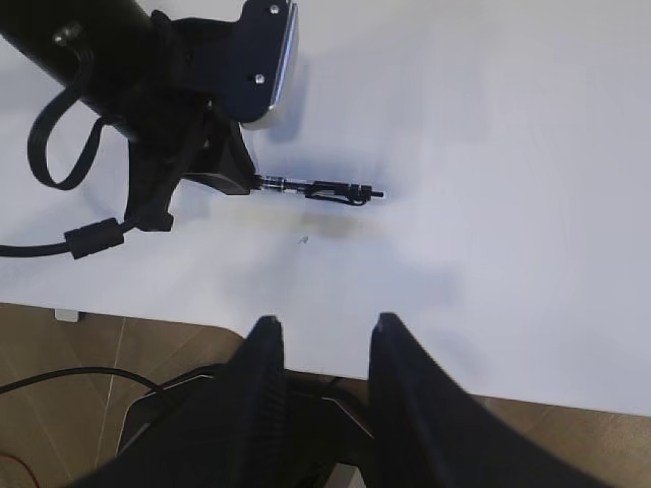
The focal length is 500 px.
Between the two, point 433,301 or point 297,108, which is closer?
point 433,301

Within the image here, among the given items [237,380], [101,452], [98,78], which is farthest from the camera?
[101,452]

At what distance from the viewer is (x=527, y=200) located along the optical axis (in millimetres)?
365

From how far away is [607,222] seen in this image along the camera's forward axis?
352 mm

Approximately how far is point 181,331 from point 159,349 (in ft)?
0.217

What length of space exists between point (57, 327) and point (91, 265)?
0.966 meters

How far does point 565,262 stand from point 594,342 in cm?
5.5

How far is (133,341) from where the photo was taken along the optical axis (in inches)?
46.63

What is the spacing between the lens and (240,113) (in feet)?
0.763

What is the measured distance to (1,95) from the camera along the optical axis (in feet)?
1.532

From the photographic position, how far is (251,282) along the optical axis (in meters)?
0.384

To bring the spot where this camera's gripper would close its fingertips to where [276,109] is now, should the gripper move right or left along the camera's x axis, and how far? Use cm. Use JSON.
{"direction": "left", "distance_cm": 2.3}

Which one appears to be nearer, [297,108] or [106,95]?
[106,95]

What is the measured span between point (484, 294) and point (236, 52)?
0.234 meters

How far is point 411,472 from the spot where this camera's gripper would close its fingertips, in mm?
49

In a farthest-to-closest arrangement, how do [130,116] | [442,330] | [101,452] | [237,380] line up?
[101,452] → [442,330] → [130,116] → [237,380]

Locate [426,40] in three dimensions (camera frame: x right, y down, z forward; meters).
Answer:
(0.081, -0.151, 0.410)

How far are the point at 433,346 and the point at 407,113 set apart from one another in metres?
0.180

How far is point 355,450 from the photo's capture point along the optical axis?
0.946 metres

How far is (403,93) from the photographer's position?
402 millimetres

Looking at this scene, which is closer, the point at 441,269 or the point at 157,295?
the point at 441,269

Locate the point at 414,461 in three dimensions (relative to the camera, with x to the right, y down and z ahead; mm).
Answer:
(13, 35, 74)

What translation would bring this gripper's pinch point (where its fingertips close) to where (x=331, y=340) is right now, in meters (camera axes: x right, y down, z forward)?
(0.004, 0.059, 0.243)

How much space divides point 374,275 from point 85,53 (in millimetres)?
240

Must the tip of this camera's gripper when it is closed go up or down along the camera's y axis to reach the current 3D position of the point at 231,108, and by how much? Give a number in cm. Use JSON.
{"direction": "up", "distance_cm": 8.0}

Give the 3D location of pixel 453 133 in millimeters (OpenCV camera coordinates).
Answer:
(97, -70, 387)

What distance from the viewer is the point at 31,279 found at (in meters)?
0.414
